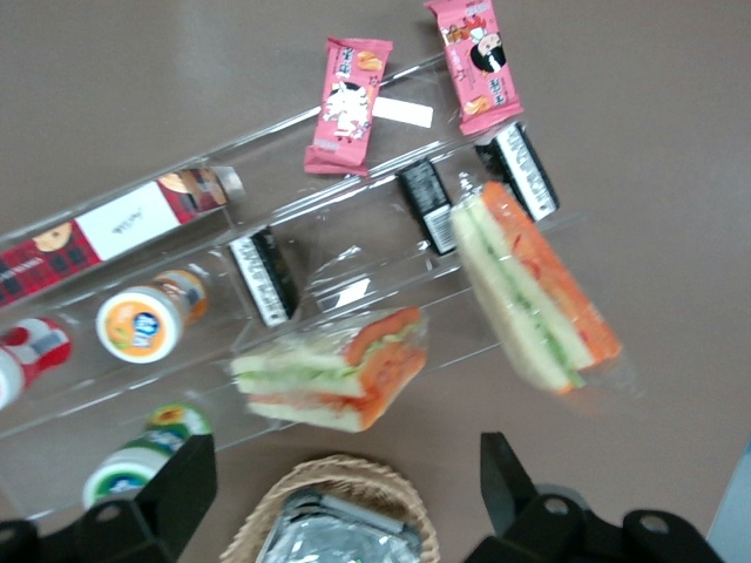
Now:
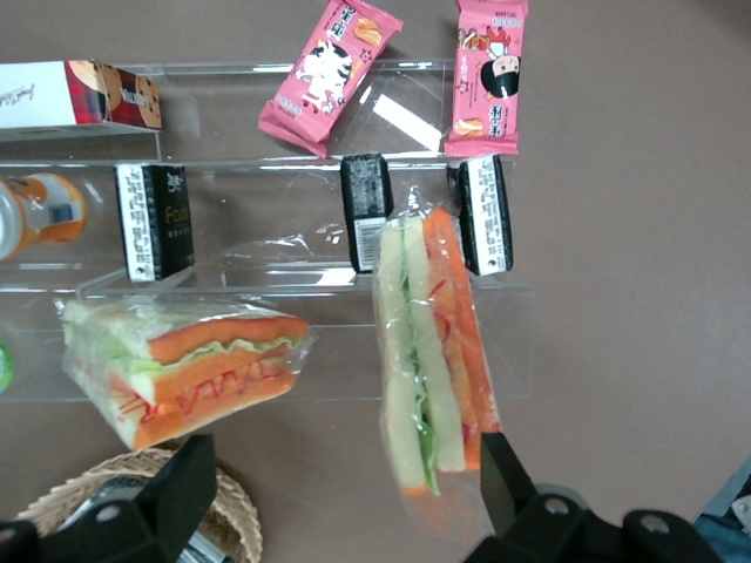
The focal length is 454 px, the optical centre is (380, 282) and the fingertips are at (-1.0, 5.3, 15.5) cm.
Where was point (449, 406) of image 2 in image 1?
[563, 324]
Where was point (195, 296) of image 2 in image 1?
[322, 320]
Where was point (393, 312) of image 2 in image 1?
[491, 273]
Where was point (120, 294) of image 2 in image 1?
[268, 340]
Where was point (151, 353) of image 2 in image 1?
[347, 361]
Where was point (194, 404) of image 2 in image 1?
[379, 390]
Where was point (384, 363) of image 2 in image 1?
[493, 314]
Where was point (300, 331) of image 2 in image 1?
[415, 316]
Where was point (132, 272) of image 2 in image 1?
[268, 320]
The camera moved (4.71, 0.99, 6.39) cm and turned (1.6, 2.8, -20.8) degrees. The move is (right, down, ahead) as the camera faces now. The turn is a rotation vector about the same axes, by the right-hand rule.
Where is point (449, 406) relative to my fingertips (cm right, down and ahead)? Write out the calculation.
In image 1: (563, 324)
Lens distortion: small
Without the rotation = (563, 324) rotated by (-1.6, -2.8, 20.8) degrees = (510, 393)
Shift in x = 510 - 449 = 61 px
Pixels from centre = 510 - 380 = 130 px
Depth = (focal length * move right - pixels from centre * move ahead) / shift = (454 * 4.71 - 130 * 6.39) / 61 = (2138.34 - 830.7) / 61 = 1307.64 / 61 = 21.4 cm
Right of the camera = (x - centre x) * depth / focal length = (449 - 380) * 21.4 / 454 = 3.3 cm
Down from the camera = (y - centre y) * depth / focal length = (406 - 282) * 21.4 / 454 = 5.8 cm
From the fingertips = (right, down, depth) - fingertips = (3.3, 5.8, 21.4) - (-1.0, 5.3, 15.5) = (4.3, 0.5, 5.9) cm
Between the fingers? no
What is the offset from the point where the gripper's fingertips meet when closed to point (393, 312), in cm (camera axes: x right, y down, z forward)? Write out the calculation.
In image 1: (491, 273)
Lens distortion: small
Without the rotation = (491, 273) rotated by (-1.6, -2.8, 20.8) degrees = (462, 321)
Shift in x = 462 - 393 = 69 px
Pixels from centre = 462 - 380 = 82 px
Depth = (focal length * move right - pixels from centre * move ahead) / shift = (454 * 4.71 - 82 * 6.39) / 69 = (2138.34 - 523.98) / 69 = 1614.36 / 69 = 23.4 cm
Right of the camera = (x - centre x) * depth / focal length = (393 - 380) * 23.4 / 454 = 0.7 cm
Down from the camera = (y - centre y) * depth / focal length = (312 - 282) * 23.4 / 454 = 1.5 cm
From the fingertips = (right, down, depth) - fingertips = (0.7, 1.5, 23.4) - (-1.0, 5.3, 15.5) = (1.7, -3.8, 7.9) cm
Between the fingers? no
